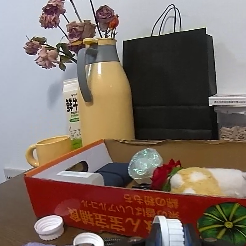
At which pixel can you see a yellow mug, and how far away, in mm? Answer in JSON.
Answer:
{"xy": [50, 148], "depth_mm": 543}

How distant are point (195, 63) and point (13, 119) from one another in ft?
3.242

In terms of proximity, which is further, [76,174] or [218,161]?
[218,161]

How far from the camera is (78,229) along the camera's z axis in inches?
11.22

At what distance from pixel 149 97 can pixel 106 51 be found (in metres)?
0.178

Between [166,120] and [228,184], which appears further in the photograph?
[166,120]

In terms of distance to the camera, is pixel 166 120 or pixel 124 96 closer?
pixel 124 96

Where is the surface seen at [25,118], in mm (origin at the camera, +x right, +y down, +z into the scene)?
(-493, -44, 1108)

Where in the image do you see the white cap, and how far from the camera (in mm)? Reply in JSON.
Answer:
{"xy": [171, 244], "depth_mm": 97}

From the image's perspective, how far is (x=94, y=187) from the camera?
251 millimetres

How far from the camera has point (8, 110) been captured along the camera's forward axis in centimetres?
118.5

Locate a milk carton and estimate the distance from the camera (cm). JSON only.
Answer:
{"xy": [72, 114], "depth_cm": 69.7}

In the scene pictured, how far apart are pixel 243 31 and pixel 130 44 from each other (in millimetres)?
326

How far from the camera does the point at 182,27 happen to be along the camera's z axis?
66.5 cm

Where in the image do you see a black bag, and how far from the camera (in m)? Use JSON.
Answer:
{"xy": [172, 86], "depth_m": 0.598}

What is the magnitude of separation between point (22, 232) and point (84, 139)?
12.32 inches

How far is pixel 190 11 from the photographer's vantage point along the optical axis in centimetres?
64.5

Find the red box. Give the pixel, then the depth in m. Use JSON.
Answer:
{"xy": [116, 214], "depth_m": 0.246}

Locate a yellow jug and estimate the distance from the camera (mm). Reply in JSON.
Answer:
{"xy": [105, 101], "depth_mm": 541}

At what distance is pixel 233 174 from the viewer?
0.287 m

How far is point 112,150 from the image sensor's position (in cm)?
50.8

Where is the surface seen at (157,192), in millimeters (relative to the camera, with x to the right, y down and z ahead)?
(33, 66, 213)

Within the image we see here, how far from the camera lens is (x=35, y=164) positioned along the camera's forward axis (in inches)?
23.67
